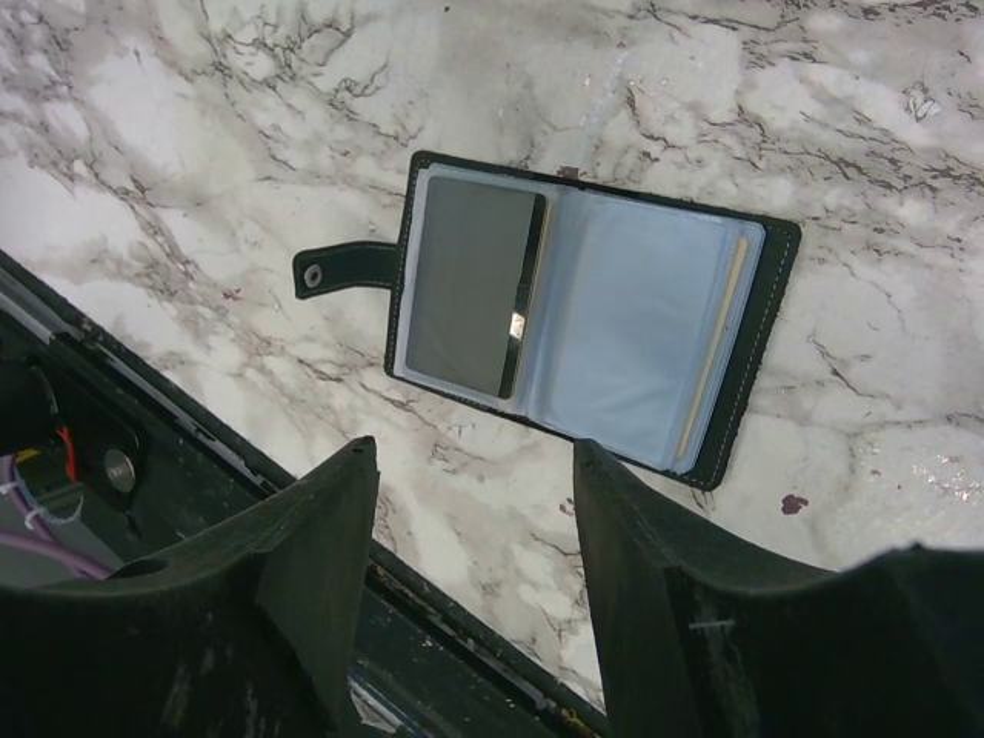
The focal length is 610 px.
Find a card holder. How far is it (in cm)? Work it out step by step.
Pixel: (572, 308)
Edges: (399, 238), (760, 361)
Span in the image = √((760 − 399)² + (361 − 238)²) = 381 px
Real span ≈ 15.7 cm
Distance from the camera = focal length × real span ÷ span in the image = 610 × 15.7 ÷ 381 = 25.1 cm
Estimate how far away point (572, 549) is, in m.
0.272
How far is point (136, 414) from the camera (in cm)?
38.9
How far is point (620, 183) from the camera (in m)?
0.228
